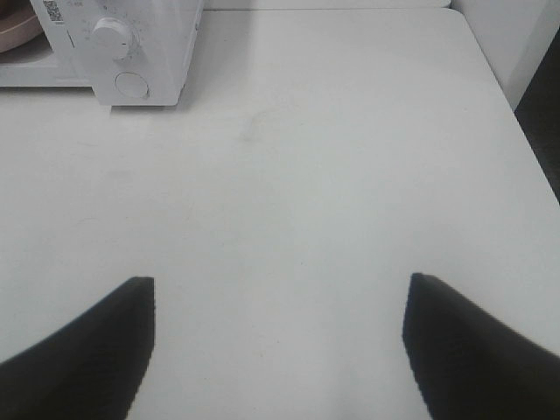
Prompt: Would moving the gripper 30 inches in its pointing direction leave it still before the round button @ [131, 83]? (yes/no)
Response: No

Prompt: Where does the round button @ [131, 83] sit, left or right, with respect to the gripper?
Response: Hmm, left.

